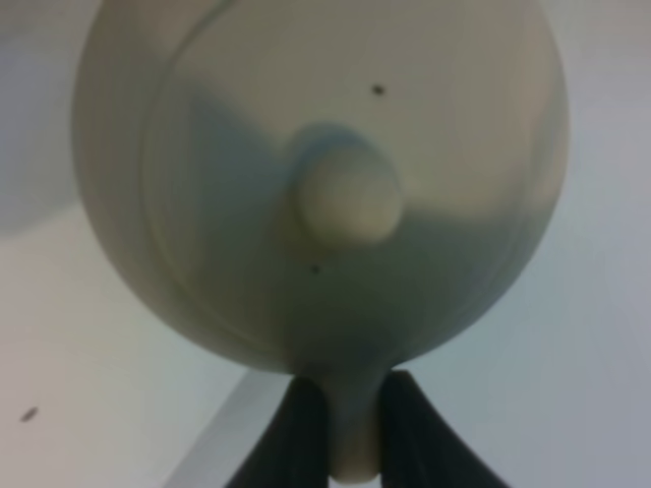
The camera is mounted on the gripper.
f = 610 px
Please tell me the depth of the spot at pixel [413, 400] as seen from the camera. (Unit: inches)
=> approx. 4 in
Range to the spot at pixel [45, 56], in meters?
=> approx. 0.14 m
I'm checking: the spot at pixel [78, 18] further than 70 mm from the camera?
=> yes
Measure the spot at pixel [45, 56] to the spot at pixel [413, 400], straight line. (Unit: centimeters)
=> approx. 11 cm
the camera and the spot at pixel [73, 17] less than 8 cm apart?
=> no
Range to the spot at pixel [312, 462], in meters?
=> approx. 0.09 m
